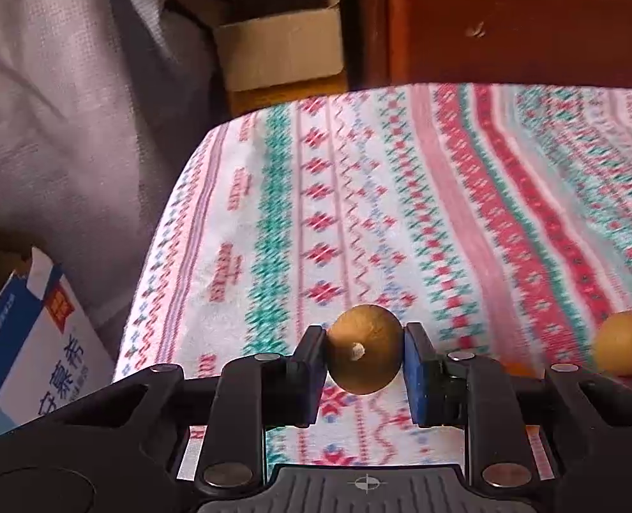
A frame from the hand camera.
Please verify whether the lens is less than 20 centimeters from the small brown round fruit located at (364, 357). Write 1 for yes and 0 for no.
1
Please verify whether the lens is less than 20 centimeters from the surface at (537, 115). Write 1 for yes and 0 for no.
0
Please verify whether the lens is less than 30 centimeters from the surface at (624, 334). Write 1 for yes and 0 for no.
1
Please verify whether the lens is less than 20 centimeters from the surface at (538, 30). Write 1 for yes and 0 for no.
0
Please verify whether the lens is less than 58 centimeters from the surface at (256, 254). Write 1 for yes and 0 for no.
1
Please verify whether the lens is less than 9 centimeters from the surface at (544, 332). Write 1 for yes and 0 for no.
0
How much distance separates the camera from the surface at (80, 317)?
43.2 centimeters
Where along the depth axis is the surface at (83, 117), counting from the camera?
37.9 centimeters
